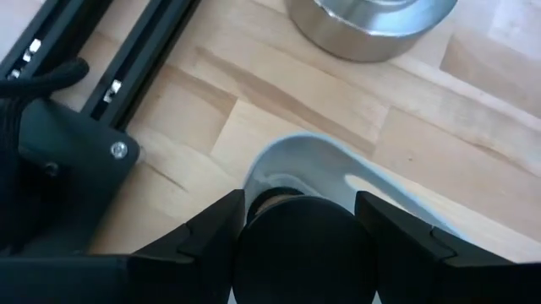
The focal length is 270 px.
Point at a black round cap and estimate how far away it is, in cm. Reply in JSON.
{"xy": [305, 248], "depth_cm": 8.7}
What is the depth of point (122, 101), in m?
0.173
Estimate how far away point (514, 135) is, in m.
0.219
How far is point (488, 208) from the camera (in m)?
0.209
